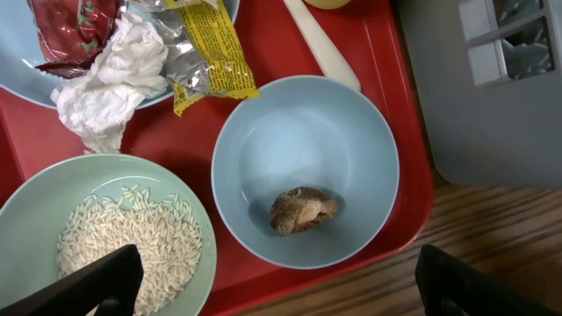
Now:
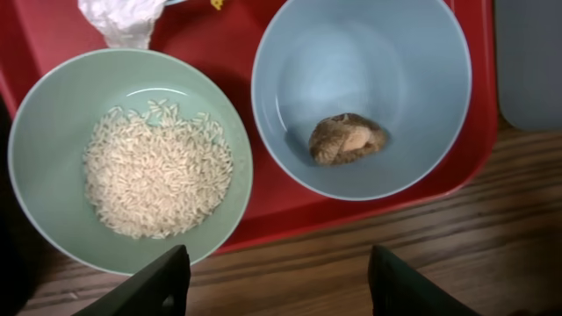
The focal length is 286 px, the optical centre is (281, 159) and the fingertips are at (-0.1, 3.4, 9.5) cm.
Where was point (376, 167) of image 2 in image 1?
[332, 232]
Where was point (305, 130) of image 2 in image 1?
[265, 204]
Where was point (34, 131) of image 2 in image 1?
[12, 229]
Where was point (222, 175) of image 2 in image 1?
[192, 251]
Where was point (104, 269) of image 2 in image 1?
out of view
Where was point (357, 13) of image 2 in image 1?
[303, 102]
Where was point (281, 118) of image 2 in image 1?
[244, 194]
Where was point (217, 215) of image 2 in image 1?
[188, 290]
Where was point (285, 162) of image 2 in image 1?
[246, 239]
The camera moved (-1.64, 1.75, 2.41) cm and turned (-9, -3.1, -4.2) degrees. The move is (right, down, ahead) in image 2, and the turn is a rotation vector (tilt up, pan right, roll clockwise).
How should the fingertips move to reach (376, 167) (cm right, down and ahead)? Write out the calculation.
Match in image 1: (332, 232)
Lens distortion: small
Without the rotation = (332, 232) rotated by (9, 3.1, 4.2) degrees = (343, 190)
Disparity in x = 343 - 376 = -33 px
Pixels from centre = 343 - 281 = 62 px
Depth = (focal length * move right - pixels from centre * move ahead) / disparity = (286 * (-1.64) - 62 * 2.41) / (-33) = (-469.04 - 149.42) / (-33) = -618.46 / (-33) = 18.7 cm
Right of the camera = (x - centre x) * depth / focal length = (376 - 281) * 18.7 / 286 = 6.2 cm
Down from the camera = (y - centre y) * depth / focal length = (167 - 159) * 18.7 / 286 = 0.5 cm
From the fingertips = (right, down, depth) - fingertips = (6.2, 0.5, 18.7) - (-0.1, 3.4, 9.5) = (6.3, -2.9, 9.2) cm
Between the fingers? no
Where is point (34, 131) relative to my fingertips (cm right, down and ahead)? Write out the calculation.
Match in image 1: (12, 229)
Lens distortion: small
Without the rotation = (12, 229) rotated by (9, 3.1, 4.2) degrees = (42, 163)
Disparity in y = 163 - 131 = 32 px
Pixels from centre = 163 - 159 = 4 px
Depth = (focal length * move down - pixels from centre * move ahead) / disparity = (286 * 1.75 - 4 * 2.41) / 32 = (500.5 - 9.64) / 32 = 490.86 / 32 = 15.3 cm
Right of the camera ~ -13.4 cm
Down from the camera ~ -1.5 cm
From the fingertips = (right, down, depth) - fingertips = (-13.4, -1.5, 15.3) - (-0.1, 3.4, 9.5) = (-13.3, -4.9, 5.8) cm
Between the fingers? no
